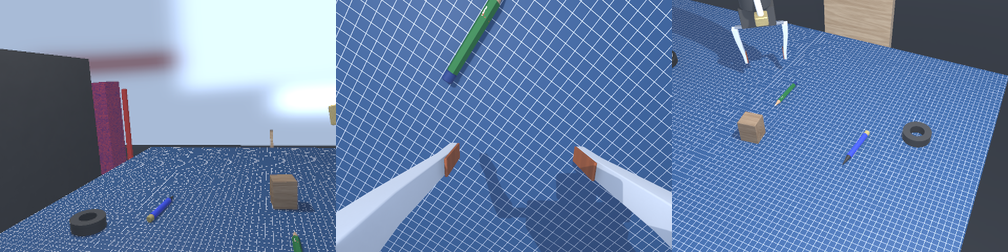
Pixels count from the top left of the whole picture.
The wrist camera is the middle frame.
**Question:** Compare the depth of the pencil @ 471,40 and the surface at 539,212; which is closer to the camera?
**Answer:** I'd say the pencil @ 471,40.

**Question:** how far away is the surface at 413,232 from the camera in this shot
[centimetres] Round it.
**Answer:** Looks like 22 centimetres.

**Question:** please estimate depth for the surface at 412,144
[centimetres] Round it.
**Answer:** Looks like 19 centimetres.

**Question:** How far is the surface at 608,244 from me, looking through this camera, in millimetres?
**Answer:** About 210 millimetres.

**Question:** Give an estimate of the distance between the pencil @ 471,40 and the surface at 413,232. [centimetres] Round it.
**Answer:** About 23 centimetres.

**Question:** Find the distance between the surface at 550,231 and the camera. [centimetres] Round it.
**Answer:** Close to 21 centimetres.

